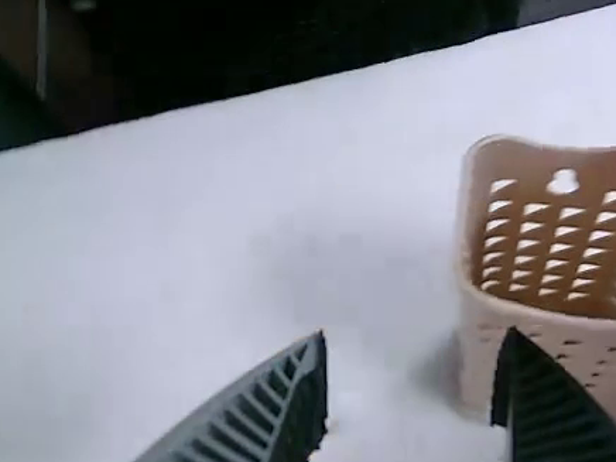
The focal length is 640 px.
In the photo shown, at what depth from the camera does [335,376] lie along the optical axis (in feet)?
1.156

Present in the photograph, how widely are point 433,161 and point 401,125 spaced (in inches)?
1.25

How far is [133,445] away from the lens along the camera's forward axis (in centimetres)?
35.3

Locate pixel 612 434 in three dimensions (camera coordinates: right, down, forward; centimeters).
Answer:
(4.7, 3.2, 9.8)

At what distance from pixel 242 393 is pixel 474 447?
25.4cm

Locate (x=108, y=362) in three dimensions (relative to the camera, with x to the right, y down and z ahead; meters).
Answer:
(-0.112, 0.074, 0.371)

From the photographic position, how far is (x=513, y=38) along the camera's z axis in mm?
410

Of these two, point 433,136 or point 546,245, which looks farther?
point 433,136

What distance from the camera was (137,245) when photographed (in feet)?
1.289

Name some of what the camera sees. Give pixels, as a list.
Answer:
- basket (560, 305)

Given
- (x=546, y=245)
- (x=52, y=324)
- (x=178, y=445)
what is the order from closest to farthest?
(x=178, y=445) < (x=546, y=245) < (x=52, y=324)

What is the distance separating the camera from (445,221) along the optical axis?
14.78 inches

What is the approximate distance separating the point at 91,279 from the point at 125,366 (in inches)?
2.28

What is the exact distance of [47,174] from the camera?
1.367 ft

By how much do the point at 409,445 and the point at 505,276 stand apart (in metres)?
0.103

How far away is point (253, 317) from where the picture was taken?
370 millimetres

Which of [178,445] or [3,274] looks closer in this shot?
[178,445]

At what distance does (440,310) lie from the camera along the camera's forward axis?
35.8cm
